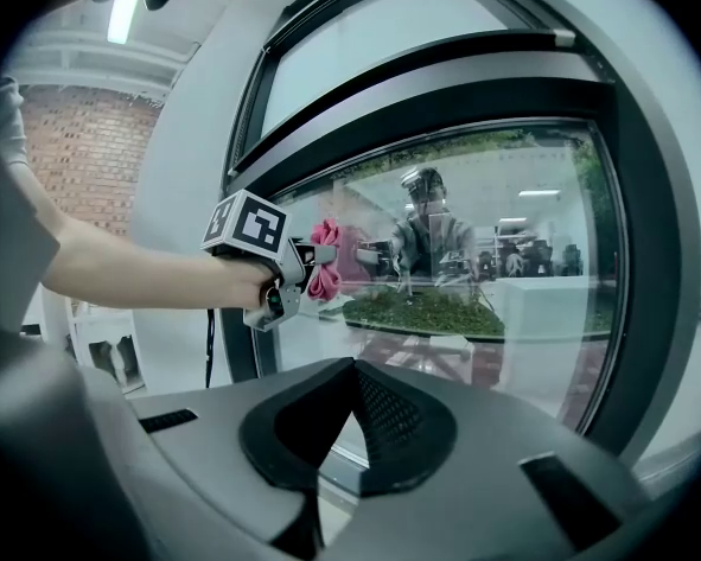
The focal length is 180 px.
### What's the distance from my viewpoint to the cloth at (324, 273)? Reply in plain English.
Looks like 279 mm.

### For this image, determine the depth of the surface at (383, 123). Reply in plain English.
The surface at (383, 123) sits about 220 mm away.

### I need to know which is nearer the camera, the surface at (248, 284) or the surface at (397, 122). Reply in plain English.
The closer one is the surface at (248, 284).

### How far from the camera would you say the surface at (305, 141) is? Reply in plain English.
Its depth is about 274 mm.

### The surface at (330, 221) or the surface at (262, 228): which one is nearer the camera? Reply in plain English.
The surface at (262, 228) is nearer.

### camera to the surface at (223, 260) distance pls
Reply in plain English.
161 mm or so.

